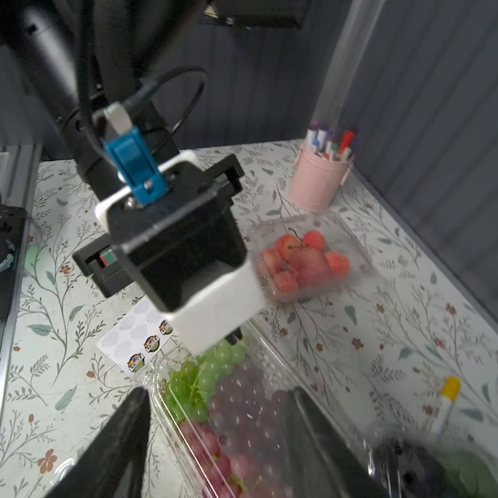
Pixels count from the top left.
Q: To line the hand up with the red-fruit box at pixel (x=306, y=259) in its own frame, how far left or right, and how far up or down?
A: Right: 0.127m, down: 0.124m
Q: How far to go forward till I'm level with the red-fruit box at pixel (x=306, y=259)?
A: 0.316m
